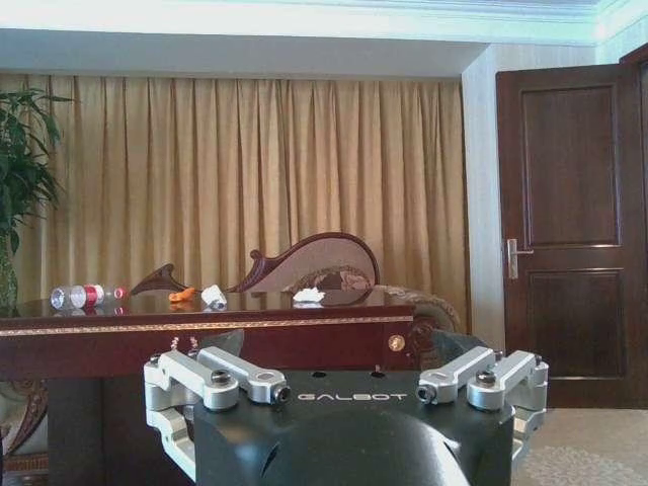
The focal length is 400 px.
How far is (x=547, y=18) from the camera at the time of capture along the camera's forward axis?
2545 millimetres

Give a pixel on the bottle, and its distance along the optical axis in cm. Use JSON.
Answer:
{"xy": [84, 295], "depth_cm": 108.4}

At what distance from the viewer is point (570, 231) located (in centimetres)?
229.9

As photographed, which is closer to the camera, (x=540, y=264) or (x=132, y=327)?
(x=132, y=327)

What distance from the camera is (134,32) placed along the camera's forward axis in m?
2.301

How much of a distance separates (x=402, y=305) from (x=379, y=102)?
2.632 meters

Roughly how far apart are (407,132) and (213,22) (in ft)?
5.637

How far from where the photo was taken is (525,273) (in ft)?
7.639

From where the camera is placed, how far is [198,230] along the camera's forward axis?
310.8 centimetres

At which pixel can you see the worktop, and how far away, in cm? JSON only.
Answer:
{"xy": [203, 326], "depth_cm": 99.0}

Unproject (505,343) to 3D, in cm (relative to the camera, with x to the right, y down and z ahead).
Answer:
(109.6, 58.4, 233.3)

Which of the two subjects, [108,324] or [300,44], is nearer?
[108,324]

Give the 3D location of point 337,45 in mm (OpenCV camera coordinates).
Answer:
(112, -1273, 2514)

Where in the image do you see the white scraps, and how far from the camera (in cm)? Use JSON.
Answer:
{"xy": [213, 295], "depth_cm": 107.8}

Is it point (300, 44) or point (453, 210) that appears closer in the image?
point (300, 44)

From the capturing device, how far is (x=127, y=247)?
3.032 meters

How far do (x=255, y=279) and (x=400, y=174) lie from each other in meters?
1.509

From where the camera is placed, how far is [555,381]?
224.8 cm

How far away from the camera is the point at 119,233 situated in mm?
3028

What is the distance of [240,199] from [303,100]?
0.952 meters
